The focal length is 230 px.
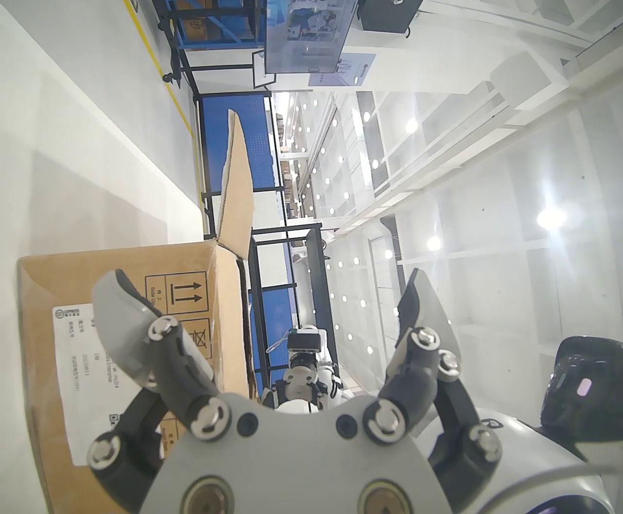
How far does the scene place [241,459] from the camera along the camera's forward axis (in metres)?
0.050

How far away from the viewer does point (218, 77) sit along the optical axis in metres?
2.901

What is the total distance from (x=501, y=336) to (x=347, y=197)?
414.7cm

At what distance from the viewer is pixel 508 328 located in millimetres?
3746

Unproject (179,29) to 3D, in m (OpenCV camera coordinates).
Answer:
(-1.204, -2.358, 2.185)

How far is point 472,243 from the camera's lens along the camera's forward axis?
161.51 inches

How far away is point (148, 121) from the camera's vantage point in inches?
67.77

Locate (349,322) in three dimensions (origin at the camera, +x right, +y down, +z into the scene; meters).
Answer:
(1.401, 1.664, 6.267)

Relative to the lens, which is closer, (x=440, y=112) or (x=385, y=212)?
(x=440, y=112)

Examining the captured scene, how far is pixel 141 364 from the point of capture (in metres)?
0.079

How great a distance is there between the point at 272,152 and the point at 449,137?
3.219m

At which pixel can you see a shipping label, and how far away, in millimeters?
(73, 370), 167 millimeters

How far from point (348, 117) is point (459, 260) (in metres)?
3.707

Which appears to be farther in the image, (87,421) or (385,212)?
(385,212)

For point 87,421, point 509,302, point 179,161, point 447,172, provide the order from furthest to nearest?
point 447,172, point 509,302, point 179,161, point 87,421

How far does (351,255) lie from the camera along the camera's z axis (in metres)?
6.226

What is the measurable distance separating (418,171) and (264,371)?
4.483 meters

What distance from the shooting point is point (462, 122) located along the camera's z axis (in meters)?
3.811
